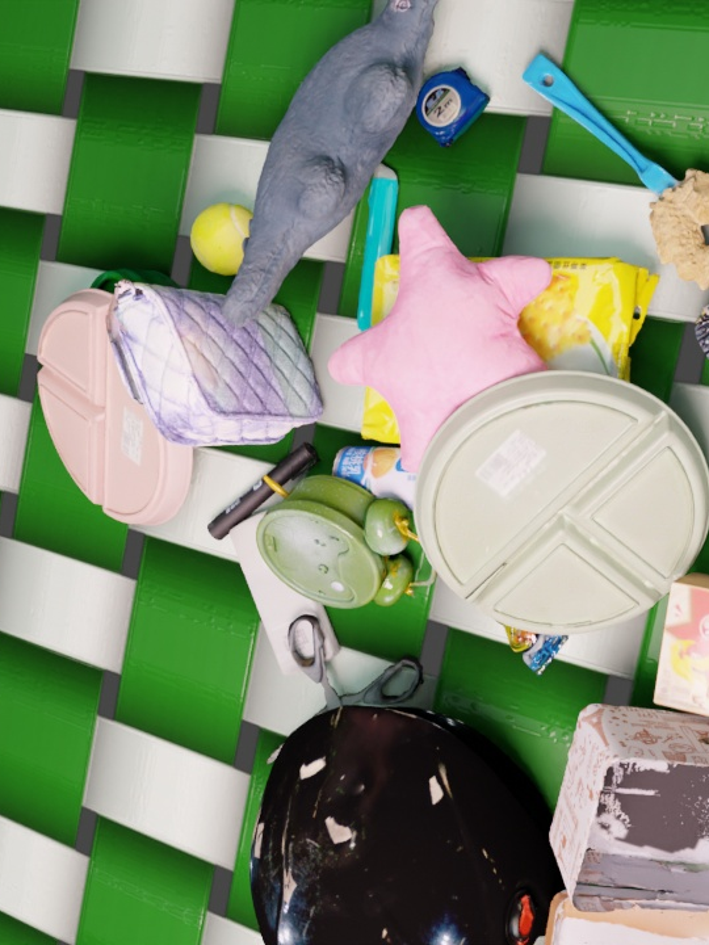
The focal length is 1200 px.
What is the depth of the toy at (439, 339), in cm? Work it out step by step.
Opposite edges: (515, 256), (410, 472)
Actual span ≈ 18.4 cm
Span in pixels = √((515 - 410)² + (472 - 256)²) = 240 px
Distance from the camera = focal length · actual span / span in pixels = 1200 · 18.4 / 240 = 92.0 cm
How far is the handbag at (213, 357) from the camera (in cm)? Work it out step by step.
Opposite edges: (118, 365), (313, 365)
Actual span ≈ 16.5 cm
Span in pixels = 313 - 118 = 195 px
Distance from the camera = focal length · actual span / span in pixels = 1200 · 16.5 / 195 = 101.5 cm
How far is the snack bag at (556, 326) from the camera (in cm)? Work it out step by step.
Opposite edges: (368, 311), (647, 315)
Actual span ≈ 22.7 cm
Span in pixels = √((647 - 368)² + (315 - 311)²) = 279 px
Distance from the camera = focal length · actual span / span in pixels = 1200 · 22.7 / 279 = 97.6 cm
